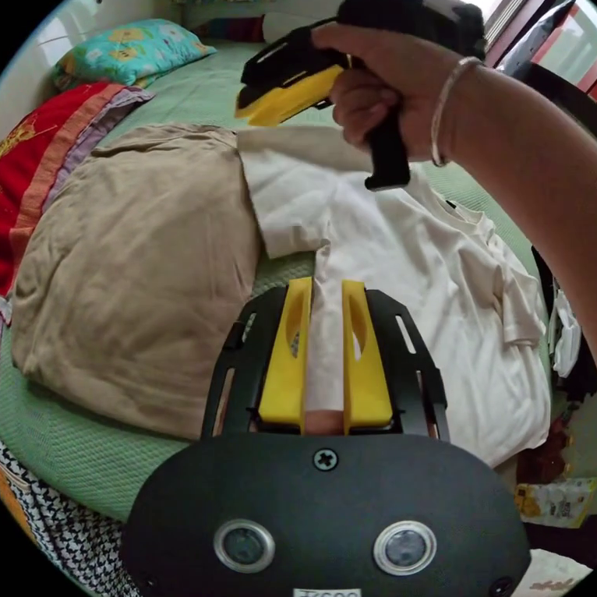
Guess how far pixel <311, 186> is from the lens. Use centimetres. No need to be exact. Just the number.
33
Determine whether the white t-shirt located at <421, 280> or pixel <213, 191> is closer to the camera.
pixel <213, 191>
What is the distance between the white t-shirt located at <421, 280> and pixel <311, 186>, measured point to point in centimetres? No need to be exact. Just the number.
24
What depth does the camera see pixel <492, 208> at in centimetres? No need to be exact. Just the number.
48
Identify whichever of pixel <194, 340> and pixel <379, 213> lies farther from the camera.
pixel <379, 213>
What's the depth of pixel <160, 140> in this frame in centimetres? No need to be exact. Just the number.
28
